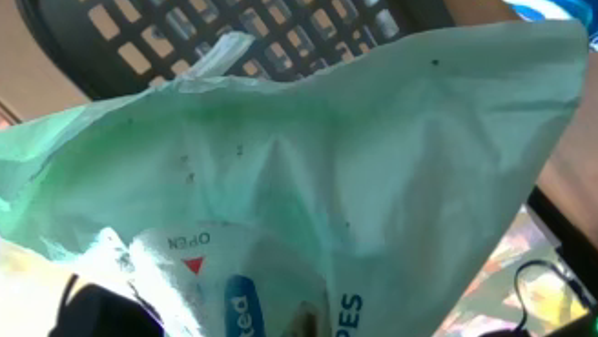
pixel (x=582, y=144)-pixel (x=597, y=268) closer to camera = Pixel (x=582, y=144)
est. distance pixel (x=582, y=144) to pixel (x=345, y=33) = 8.5 inches
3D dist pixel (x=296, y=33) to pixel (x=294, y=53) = 0.7 inches
